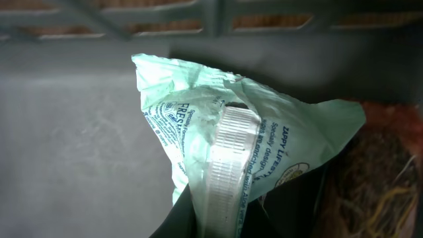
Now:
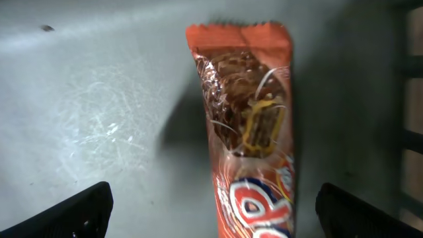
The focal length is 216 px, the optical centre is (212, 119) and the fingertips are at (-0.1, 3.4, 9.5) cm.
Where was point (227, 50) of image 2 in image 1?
[373, 130]
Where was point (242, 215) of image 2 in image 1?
out of view
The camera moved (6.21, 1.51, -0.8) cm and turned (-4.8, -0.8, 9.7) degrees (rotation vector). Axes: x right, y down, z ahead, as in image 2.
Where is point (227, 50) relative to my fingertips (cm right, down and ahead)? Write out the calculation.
Same point in image 1: (373, 130)
Lens distortion: small
Without the rotation = (373, 130) rotated by (4.8, 0.8, -9.7) degrees = (376, 84)
Shift in x = 376 − 227 = 149 px
Pixels from centre = 376 − 212 = 164 px
Depth = (focal length × move right − pixels from centre × move ahead) ÷ shift = (216 × 6.21 − 164 × (-0.8)) ÷ 149 = (1341.36 − (-131.2)) ÷ 149 = 1472.56 ÷ 149 = 9.9 cm
Right of the camera = (x − centre x) × depth ÷ focal length = (227 − 212) × 9.9 ÷ 216 = 0.7 cm
Down from the camera = (y − centre y) × depth ÷ focal length = (50 − 119) × 9.9 ÷ 216 = -3.2 cm
From the fingertips = (right, down, depth) − fingertips = (0.7, -3.2, 9.9) − (-0.1, 3.4, 9.5) = (0.8, -6.6, 0.4) cm
Between the fingers? no
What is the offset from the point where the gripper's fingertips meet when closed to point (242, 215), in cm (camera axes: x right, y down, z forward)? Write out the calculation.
Same point in image 1: out of view, so can't triangulate
Estimated depth ≈ 11.4 cm
Right of the camera = (x − centre x) × depth ÷ focal length = (242 − 212) × 11.4 ÷ 216 = 1.6 cm
Down from the camera = (y − centre y) × depth ÷ focal length = (215 − 119) × 11.4 ÷ 216 = 5.1 cm
From the fingertips = (right, down, depth) − fingertips = (1.6, 5.1, 11.4) − (-0.1, 3.4, 9.5) = (1.7, 1.7, 1.9) cm
Between the fingers? no
